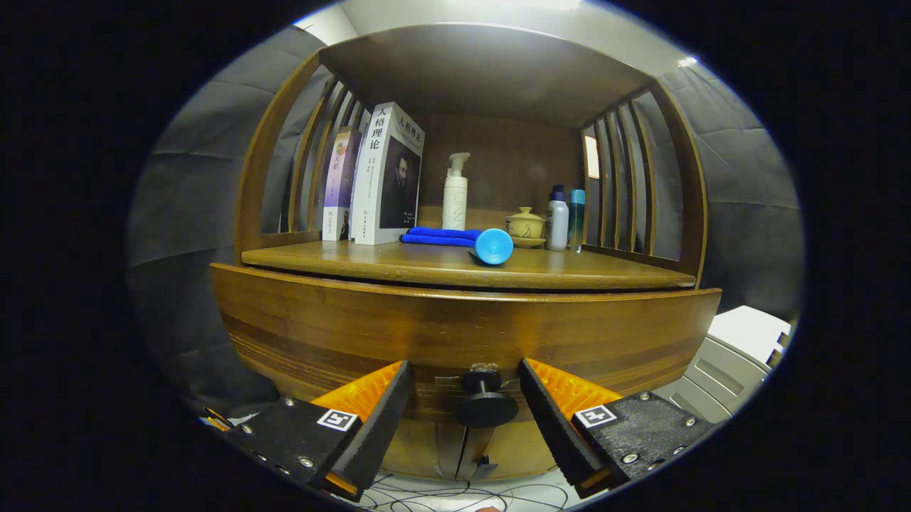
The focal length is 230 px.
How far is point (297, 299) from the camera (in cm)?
14.2
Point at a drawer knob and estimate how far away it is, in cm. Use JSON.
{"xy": [486, 400], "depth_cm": 11.0}
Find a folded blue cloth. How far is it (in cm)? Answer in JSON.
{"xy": [441, 233], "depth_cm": 36.7}
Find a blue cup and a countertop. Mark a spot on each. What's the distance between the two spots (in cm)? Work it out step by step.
Blue cup: at (493, 246), depth ≈ 18.6 cm
Countertop: at (455, 267), depth ≈ 18.1 cm
Offset in the image plane ≈ 3.6 cm
Depth offset = 18.6 - 18.1 = 0.5 cm
Distance = sqrt(offset in the image plane^2 + depth offset^2) = sqrt(3.6^2 + 0.5^2) = 3.6 cm
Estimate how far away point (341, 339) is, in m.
0.146
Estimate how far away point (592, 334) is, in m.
0.147
